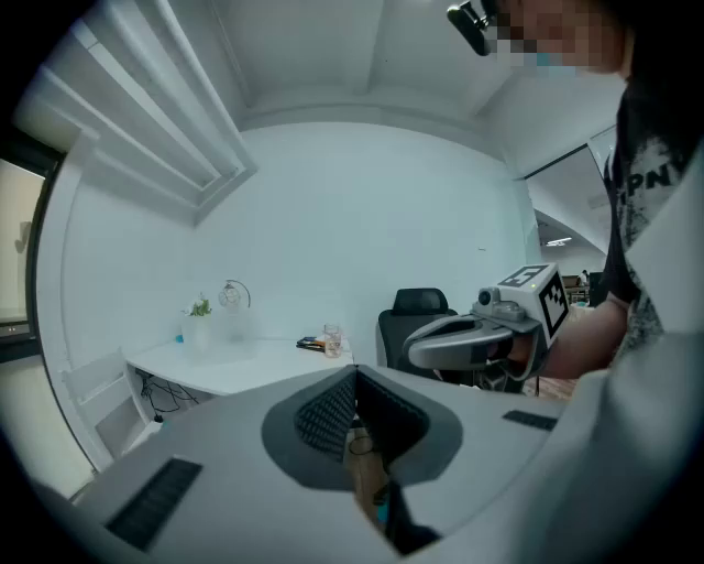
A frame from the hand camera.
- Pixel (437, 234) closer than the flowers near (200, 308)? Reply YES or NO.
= NO.
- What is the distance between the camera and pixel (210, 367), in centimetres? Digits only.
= 58.3
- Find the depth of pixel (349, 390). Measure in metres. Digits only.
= 0.095
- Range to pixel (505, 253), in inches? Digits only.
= 46.9
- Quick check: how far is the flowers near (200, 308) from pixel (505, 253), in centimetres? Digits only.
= 228.0
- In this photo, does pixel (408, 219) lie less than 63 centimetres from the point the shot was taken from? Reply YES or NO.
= NO.
